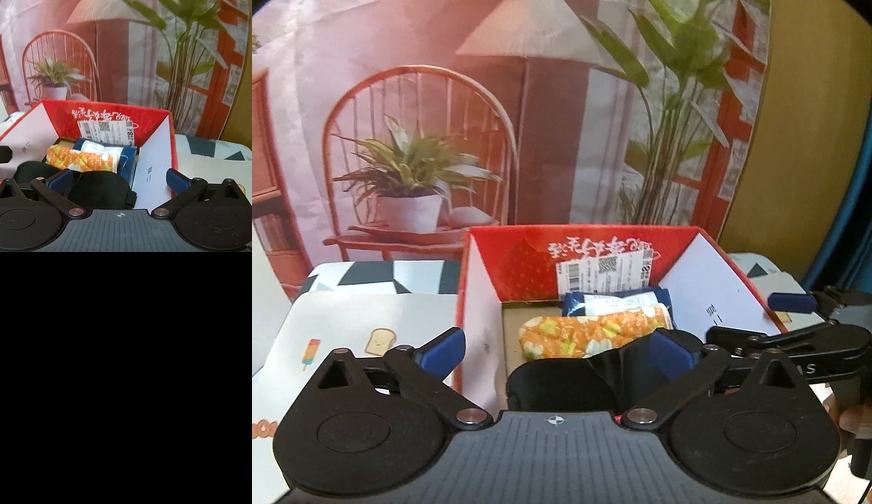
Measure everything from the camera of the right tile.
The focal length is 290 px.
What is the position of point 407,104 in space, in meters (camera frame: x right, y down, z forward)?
(-0.249, -0.260, 0.385)

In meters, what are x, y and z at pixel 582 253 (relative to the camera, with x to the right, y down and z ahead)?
(0.030, -0.007, 0.337)

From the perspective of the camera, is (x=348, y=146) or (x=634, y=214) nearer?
(x=348, y=146)

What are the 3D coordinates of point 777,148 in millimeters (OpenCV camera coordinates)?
(498, -249, 470)

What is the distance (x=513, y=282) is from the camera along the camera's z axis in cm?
34.5

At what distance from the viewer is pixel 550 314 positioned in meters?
0.362

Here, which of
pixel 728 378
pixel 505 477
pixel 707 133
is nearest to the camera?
pixel 505 477

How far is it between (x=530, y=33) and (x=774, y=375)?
19.35 inches

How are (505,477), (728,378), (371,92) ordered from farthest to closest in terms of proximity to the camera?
(371,92) → (728,378) → (505,477)

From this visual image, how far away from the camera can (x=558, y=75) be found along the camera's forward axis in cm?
39.7

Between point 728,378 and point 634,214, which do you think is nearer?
point 728,378

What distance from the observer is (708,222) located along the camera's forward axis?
0.605 metres

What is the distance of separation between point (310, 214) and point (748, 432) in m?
0.727

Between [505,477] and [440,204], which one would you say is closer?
[505,477]

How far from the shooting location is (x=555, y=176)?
51.2cm

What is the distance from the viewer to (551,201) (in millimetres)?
543

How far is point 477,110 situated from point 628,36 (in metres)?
0.282

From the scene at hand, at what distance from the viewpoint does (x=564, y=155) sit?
0.489 m

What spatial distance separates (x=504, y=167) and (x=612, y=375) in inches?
15.20

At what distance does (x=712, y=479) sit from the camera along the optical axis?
0.035m

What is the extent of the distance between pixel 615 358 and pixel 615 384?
0.028m

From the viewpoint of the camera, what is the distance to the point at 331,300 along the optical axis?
1.120 feet

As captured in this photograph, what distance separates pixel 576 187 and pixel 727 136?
34.2cm
